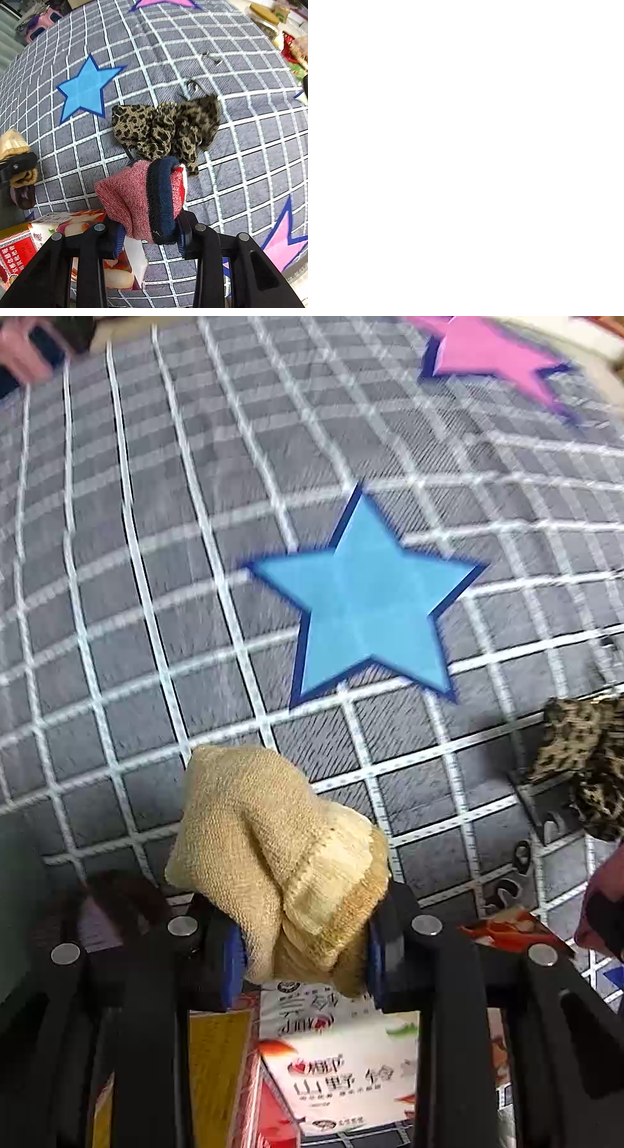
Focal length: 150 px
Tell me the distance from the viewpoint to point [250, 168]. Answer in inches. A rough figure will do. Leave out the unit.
7

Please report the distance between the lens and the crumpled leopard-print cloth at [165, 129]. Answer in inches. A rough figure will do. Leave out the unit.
7

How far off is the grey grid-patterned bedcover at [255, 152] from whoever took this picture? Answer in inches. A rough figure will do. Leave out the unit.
7

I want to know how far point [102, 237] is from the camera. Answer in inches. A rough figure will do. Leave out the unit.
3

